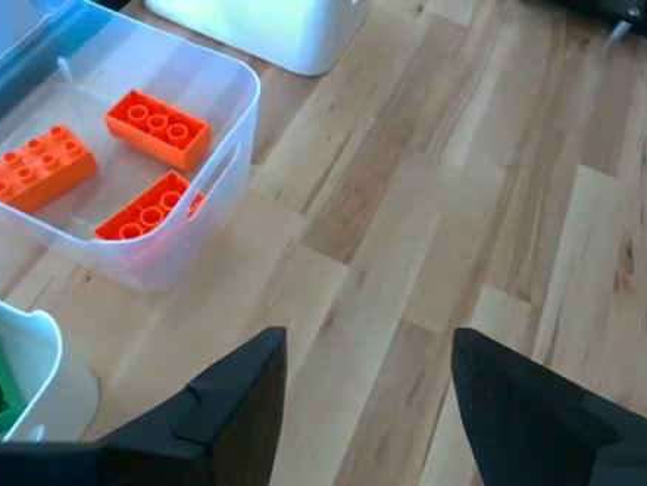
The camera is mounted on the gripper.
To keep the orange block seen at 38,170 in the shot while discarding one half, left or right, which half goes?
Right

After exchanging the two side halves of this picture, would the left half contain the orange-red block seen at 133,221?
No

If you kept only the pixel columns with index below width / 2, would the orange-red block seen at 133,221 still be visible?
Yes

